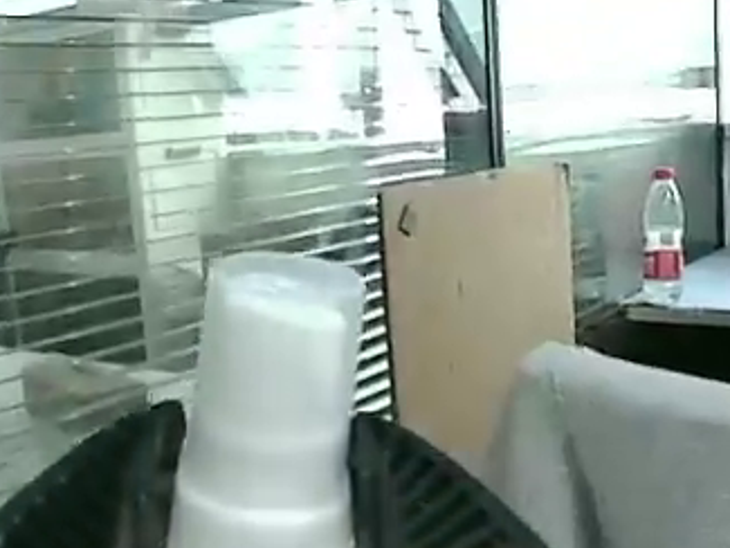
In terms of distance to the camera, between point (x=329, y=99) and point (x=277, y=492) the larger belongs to point (x=329, y=99).
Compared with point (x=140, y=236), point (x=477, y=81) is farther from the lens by 16.0in.
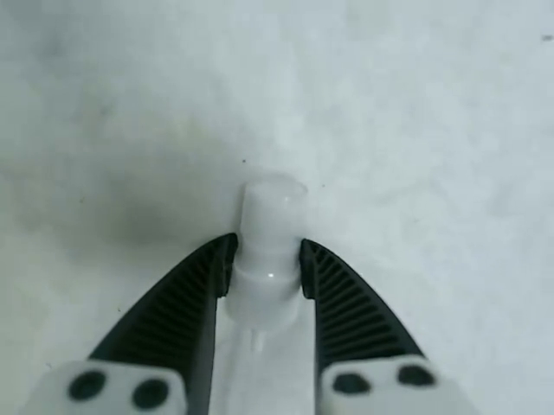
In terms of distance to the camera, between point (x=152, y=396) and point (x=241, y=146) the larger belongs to point (x=241, y=146).
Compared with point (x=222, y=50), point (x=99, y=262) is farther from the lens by 1.1in.
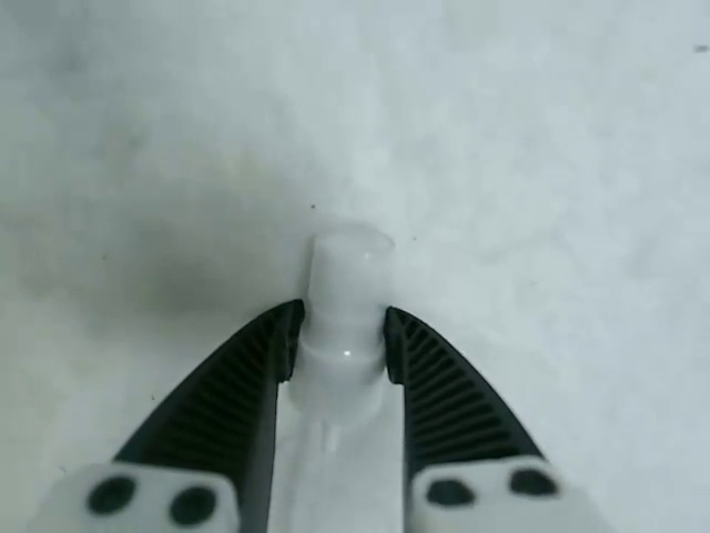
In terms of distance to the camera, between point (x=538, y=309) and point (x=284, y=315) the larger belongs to point (x=538, y=309).
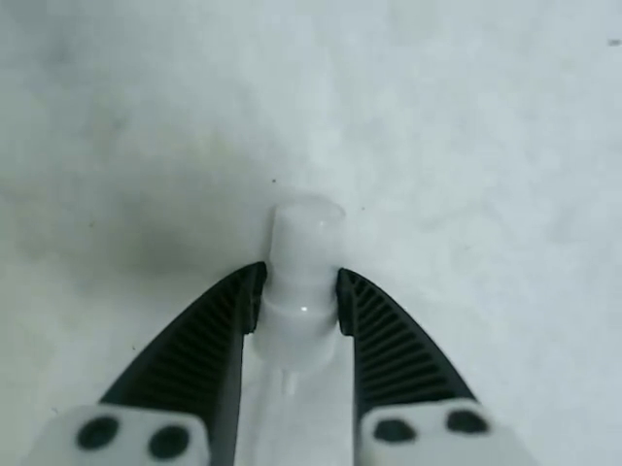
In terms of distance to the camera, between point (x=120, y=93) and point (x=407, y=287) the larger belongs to point (x=407, y=287).
